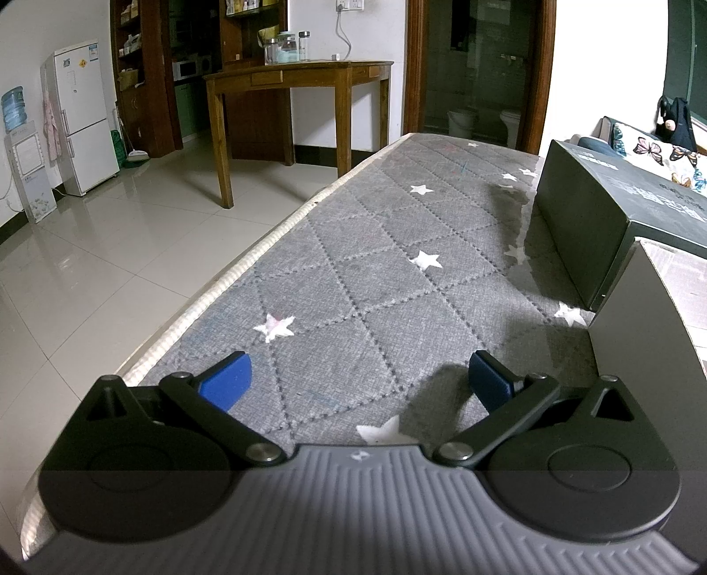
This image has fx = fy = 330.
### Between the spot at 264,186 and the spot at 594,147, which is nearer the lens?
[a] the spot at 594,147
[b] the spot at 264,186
[a] the spot at 594,147

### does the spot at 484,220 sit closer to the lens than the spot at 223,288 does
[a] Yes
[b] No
[b] No

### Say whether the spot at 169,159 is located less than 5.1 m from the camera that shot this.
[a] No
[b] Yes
[b] Yes

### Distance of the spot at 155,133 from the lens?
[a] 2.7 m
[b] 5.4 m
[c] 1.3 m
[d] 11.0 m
[a] 2.7 m

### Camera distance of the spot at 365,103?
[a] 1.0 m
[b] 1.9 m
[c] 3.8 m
[b] 1.9 m

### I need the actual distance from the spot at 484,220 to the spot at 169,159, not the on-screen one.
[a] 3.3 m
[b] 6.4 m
[a] 3.3 m

